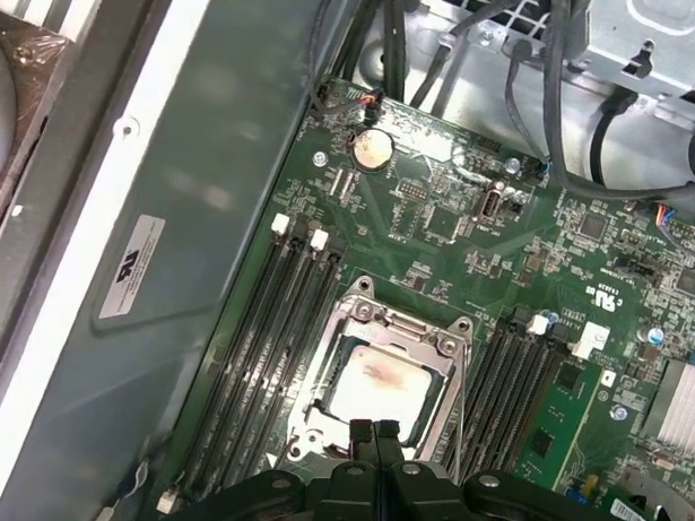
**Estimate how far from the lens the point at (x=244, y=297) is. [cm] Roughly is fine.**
Roughly 23 cm.

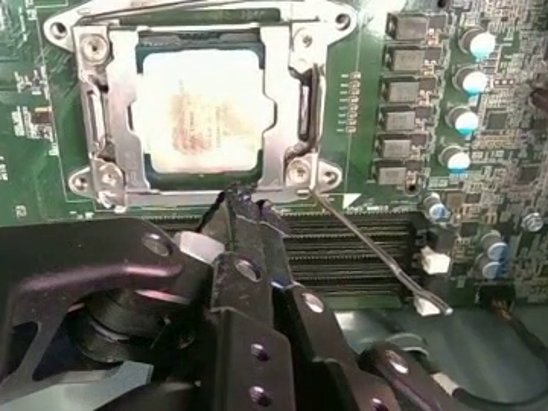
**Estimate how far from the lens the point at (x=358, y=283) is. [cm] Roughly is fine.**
Roughly 26 cm.

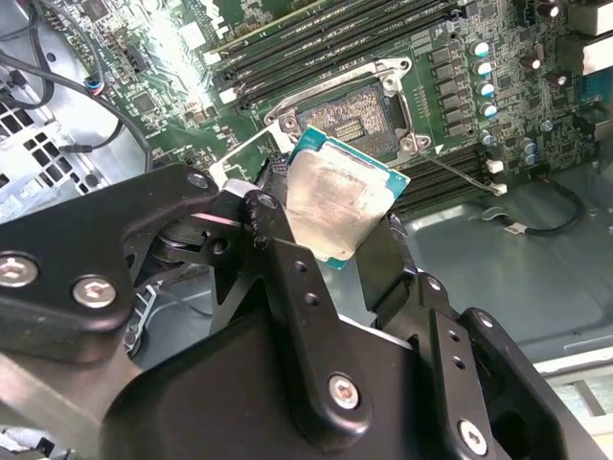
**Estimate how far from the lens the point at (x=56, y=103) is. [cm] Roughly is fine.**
Roughly 27 cm.

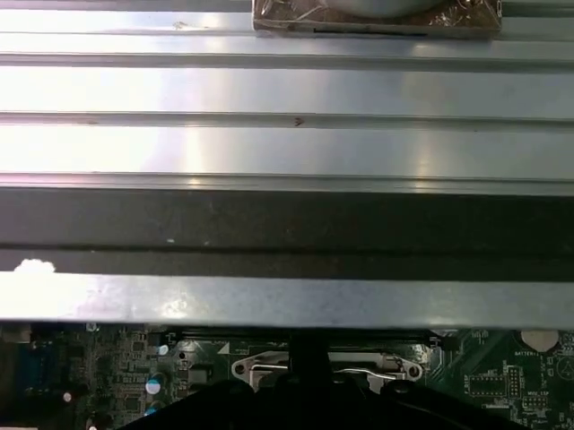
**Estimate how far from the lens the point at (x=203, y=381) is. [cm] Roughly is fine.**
Roughly 19 cm.

